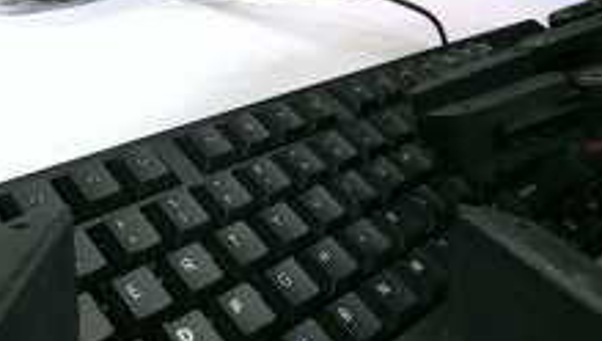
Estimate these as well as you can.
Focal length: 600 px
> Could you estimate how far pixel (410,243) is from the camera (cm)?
21.1 cm
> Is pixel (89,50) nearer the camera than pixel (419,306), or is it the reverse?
pixel (419,306)
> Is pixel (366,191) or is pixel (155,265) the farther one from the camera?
pixel (366,191)
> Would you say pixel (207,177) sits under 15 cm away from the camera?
no
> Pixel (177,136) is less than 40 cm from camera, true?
yes
